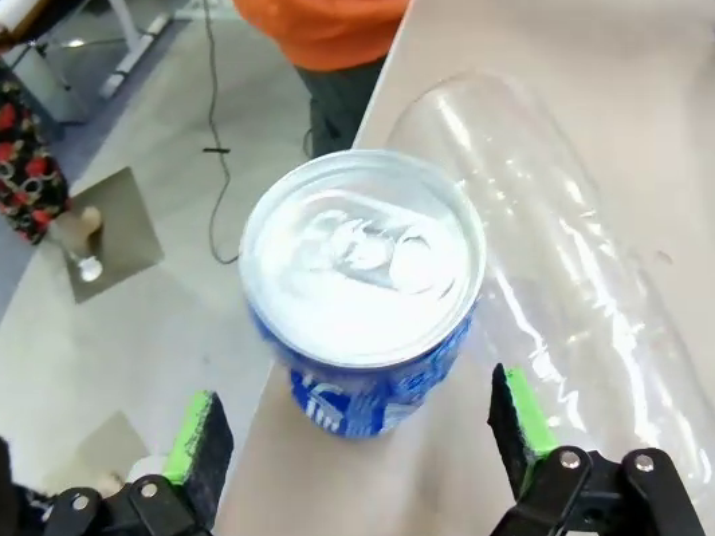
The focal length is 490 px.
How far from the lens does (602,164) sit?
271 millimetres

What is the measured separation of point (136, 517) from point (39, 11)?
5.545 feet

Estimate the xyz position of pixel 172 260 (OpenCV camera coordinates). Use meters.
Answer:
(-0.484, -0.019, 1.213)

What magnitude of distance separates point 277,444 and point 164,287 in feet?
3.550

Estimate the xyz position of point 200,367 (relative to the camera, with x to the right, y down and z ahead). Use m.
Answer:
(-0.364, 0.234, 1.079)

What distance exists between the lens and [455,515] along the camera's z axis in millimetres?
184

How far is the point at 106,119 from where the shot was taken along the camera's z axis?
4.859 ft

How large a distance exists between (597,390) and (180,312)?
3.571 feet

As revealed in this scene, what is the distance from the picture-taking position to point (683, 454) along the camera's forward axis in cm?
19.0

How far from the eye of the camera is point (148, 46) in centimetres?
164.3

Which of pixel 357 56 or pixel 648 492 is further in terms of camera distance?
pixel 357 56

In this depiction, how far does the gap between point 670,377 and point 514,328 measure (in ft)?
0.297

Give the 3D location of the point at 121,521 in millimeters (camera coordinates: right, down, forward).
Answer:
(-50, 55, 86)

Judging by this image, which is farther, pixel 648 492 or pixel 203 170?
pixel 203 170

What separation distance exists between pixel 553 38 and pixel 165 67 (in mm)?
1632

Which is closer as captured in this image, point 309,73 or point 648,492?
point 648,492

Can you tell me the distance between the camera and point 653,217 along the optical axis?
253 mm

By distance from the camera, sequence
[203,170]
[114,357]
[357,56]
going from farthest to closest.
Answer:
1. [203,170]
2. [114,357]
3. [357,56]

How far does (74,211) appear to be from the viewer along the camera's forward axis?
111.8 centimetres

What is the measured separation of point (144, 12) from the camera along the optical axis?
1764 mm

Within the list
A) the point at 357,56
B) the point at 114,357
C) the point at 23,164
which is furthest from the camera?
the point at 114,357

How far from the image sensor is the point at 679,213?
254mm

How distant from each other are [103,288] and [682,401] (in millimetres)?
1292
